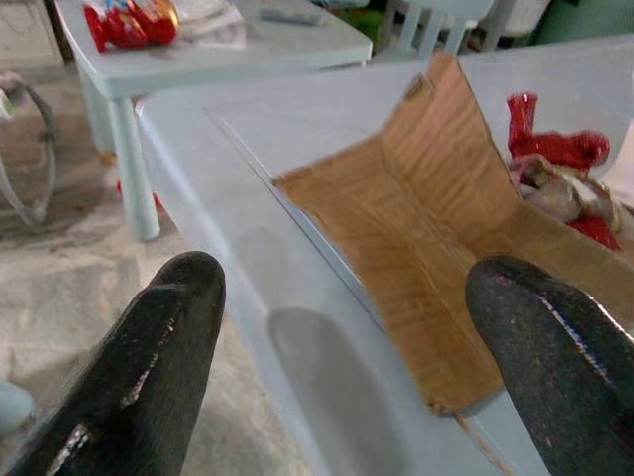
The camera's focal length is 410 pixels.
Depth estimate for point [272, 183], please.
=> 18 centimeters from the camera.
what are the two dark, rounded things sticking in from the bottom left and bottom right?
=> they're the fingers of the gripper.
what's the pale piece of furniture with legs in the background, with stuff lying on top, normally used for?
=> putting things on
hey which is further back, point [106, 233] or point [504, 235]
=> Point [106, 233], by depth.
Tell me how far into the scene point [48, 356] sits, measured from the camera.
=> 85 centimeters from the camera.
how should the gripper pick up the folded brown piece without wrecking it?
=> pinch it gently by an edge so it doesn't get crushed or torn.
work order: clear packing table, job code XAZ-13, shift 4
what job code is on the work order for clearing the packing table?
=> the job code is XAZ-13.
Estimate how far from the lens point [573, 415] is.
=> About 7 centimeters.
